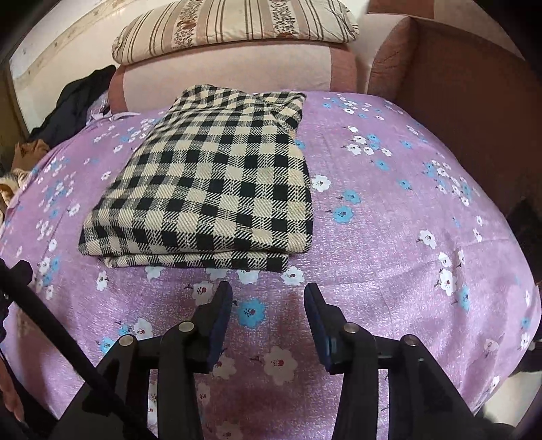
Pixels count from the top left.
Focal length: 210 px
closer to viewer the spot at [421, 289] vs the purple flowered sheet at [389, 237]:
the spot at [421, 289]
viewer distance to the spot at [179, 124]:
19.9cm
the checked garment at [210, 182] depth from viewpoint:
15.9cm
